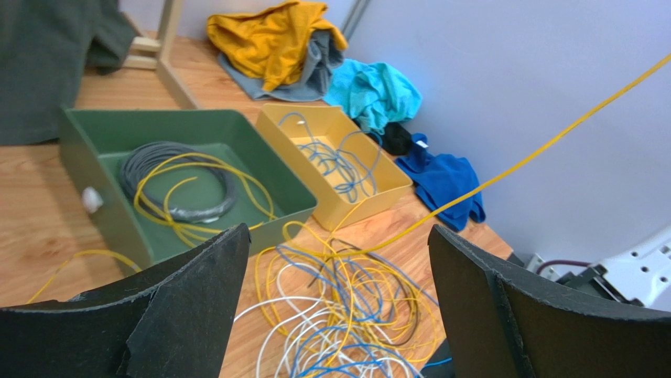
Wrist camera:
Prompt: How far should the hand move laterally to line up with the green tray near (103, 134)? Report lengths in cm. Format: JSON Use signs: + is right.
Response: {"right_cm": -24.6}

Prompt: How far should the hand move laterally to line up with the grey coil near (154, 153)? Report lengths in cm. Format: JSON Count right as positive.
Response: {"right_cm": -21.4}

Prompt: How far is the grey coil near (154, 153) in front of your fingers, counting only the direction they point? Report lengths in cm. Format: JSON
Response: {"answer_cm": 20.1}

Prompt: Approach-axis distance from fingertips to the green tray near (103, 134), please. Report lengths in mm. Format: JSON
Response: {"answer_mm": 186}

